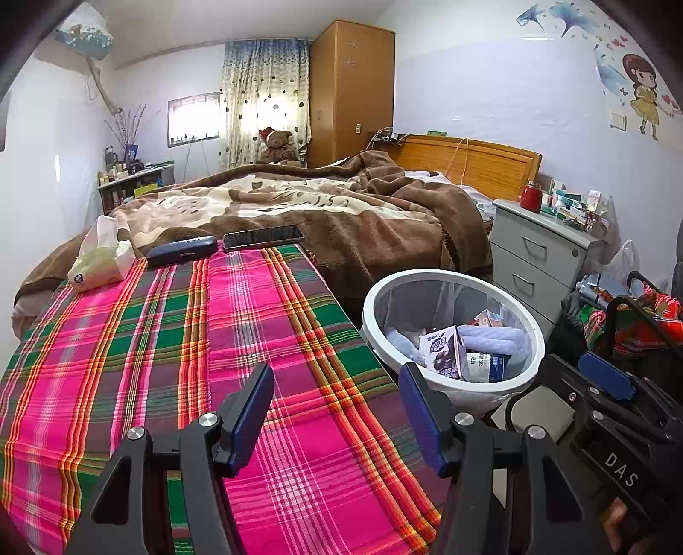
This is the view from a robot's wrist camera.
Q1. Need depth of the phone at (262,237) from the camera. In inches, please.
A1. 18.8

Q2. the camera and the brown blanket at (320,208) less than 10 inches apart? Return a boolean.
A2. false

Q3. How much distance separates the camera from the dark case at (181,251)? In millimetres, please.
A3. 404

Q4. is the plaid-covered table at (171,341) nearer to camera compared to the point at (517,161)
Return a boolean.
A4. true

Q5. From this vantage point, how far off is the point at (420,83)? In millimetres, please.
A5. 1388

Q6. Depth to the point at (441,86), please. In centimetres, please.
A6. 123.3

